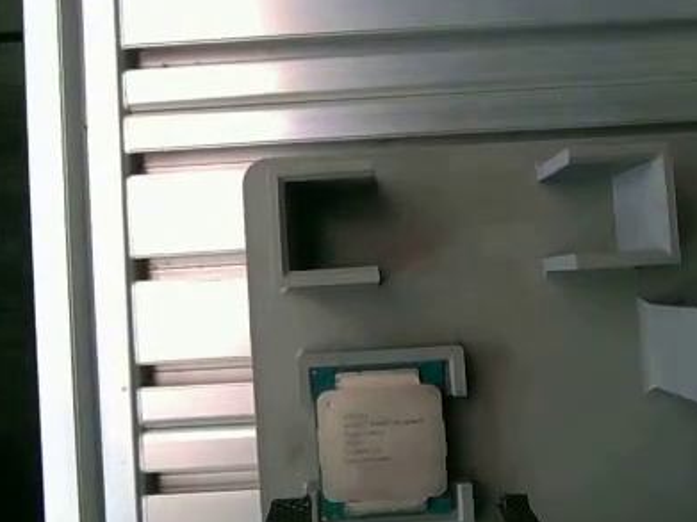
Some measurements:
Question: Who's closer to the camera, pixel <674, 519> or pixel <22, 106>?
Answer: Pixel <674, 519> is nearer the lens.

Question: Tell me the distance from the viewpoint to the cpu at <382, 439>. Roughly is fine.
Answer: Roughly 24 cm.

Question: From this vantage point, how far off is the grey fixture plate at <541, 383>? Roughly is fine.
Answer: The grey fixture plate at <541, 383> sits about 26 cm away.

